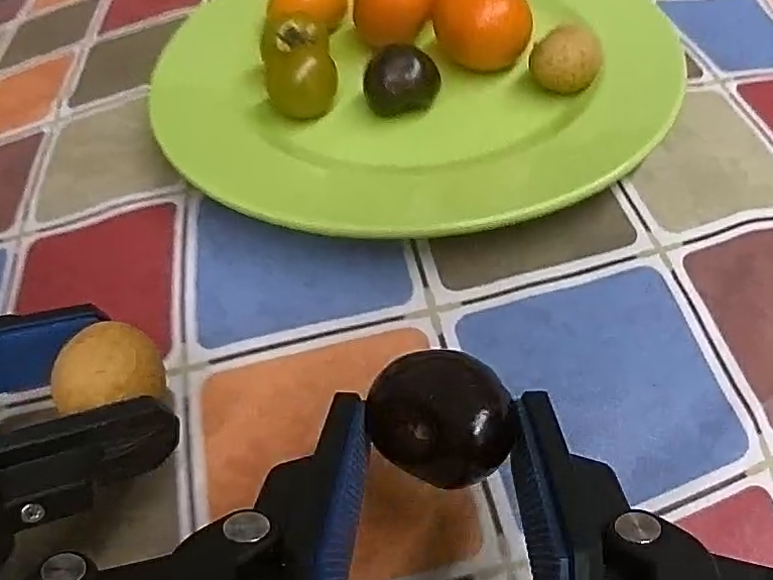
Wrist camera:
Operator: how wide would u say the dark purple fruit located at (441,433) is
In centimetres, please.
Robot: 2.9 centimetres
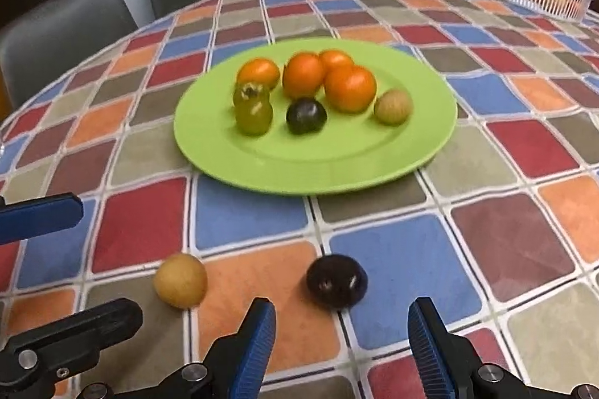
Operator: how wide would u say the loose dark purple round fruit located at (337,280) is
In centimetres, please.
Robot: 2.8 centimetres
